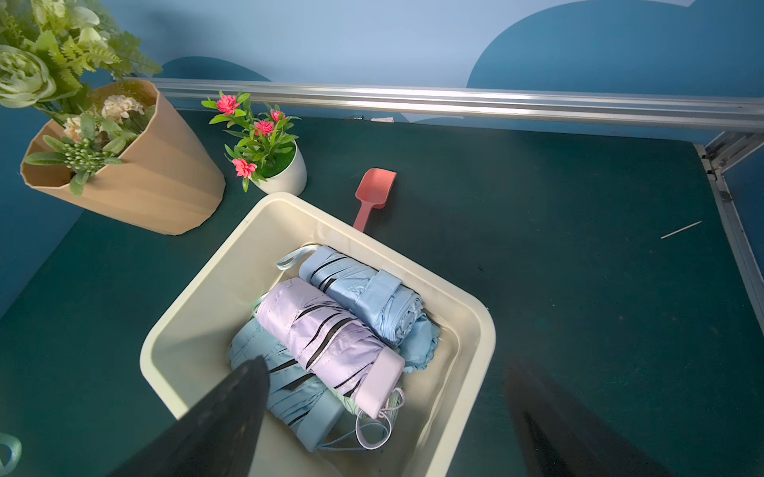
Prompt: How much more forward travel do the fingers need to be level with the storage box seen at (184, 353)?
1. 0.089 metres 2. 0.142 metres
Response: 2. 0.142 metres

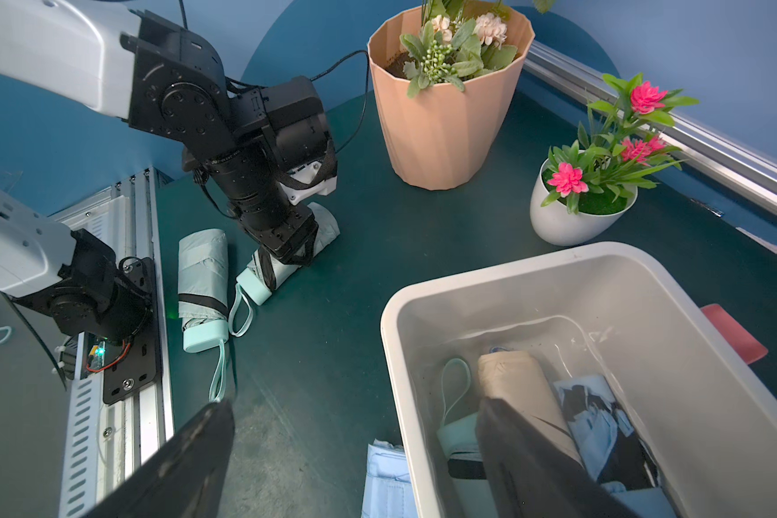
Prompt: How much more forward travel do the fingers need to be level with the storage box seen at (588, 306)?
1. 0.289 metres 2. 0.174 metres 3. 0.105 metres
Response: 2. 0.174 metres

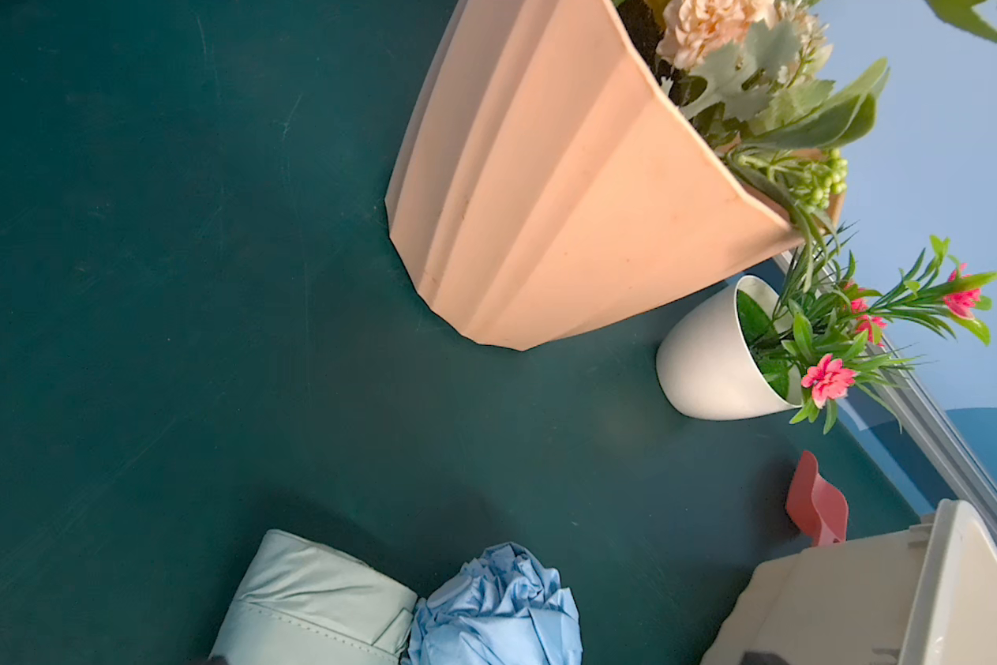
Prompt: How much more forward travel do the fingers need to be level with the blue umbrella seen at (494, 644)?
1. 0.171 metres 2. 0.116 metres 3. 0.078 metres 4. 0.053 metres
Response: 3. 0.078 metres

